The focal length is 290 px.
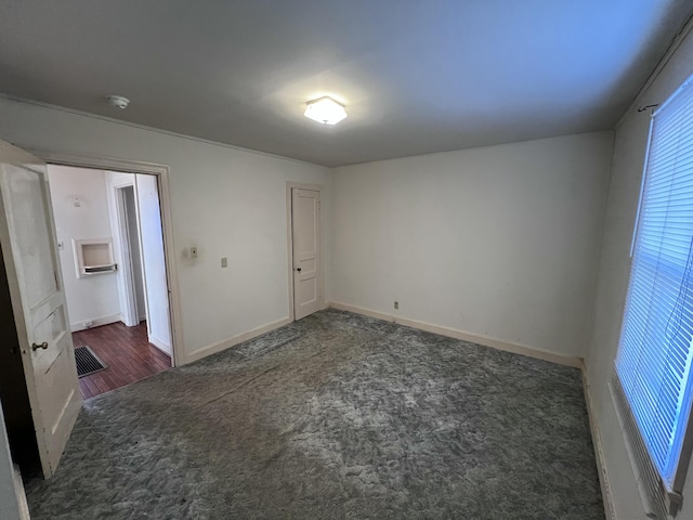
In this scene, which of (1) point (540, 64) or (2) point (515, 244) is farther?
(2) point (515, 244)

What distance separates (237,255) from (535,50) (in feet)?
11.1

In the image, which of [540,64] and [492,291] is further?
[492,291]

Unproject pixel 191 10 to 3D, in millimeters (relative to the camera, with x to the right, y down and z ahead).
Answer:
(-639, -1027, 1187)

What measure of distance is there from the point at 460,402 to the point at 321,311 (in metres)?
2.90

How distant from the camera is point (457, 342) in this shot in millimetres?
3799

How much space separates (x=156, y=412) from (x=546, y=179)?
4442 millimetres

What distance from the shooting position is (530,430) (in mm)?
2232

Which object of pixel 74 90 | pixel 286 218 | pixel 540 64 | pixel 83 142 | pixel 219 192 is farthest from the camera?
pixel 286 218

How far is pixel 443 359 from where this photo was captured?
3.36 meters

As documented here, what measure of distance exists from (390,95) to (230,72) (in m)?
1.04

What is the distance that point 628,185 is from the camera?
2.08m

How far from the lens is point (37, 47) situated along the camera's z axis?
144cm

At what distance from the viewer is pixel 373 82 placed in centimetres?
182

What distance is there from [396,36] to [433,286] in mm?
3250

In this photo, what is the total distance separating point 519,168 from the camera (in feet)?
10.9

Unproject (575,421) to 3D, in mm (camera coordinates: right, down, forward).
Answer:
(1841, 1301, 2318)

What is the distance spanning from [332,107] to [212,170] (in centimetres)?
189

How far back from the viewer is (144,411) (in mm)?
2449

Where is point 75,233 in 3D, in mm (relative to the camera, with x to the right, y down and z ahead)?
(-3872, -379, 4117)

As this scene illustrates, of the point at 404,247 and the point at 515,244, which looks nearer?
the point at 515,244

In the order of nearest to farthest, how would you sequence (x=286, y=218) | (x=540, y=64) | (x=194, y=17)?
(x=194, y=17) → (x=540, y=64) → (x=286, y=218)

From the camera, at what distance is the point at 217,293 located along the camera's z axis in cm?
347
